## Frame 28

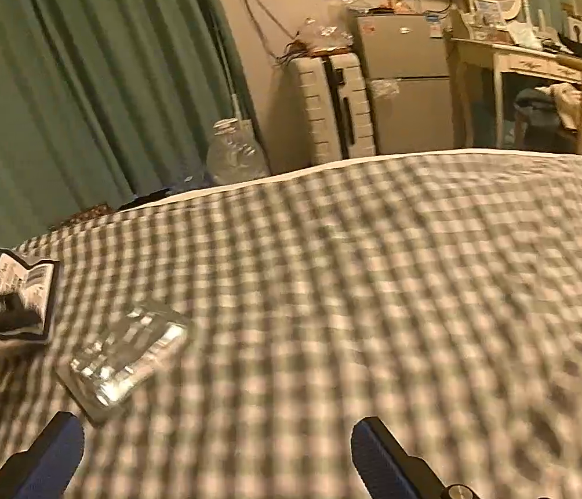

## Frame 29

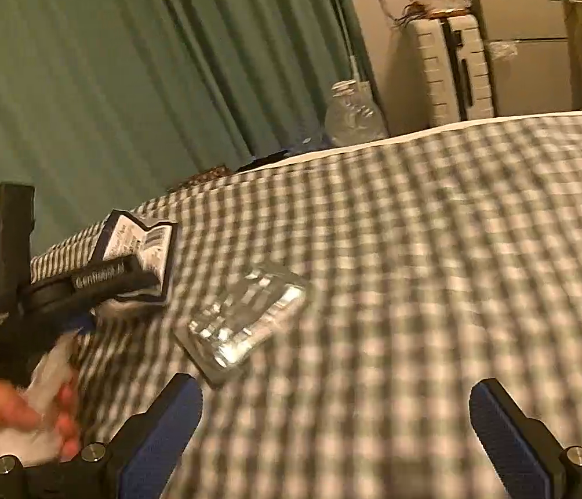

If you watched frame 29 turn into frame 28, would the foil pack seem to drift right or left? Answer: left
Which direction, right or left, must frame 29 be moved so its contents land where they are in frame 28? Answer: left
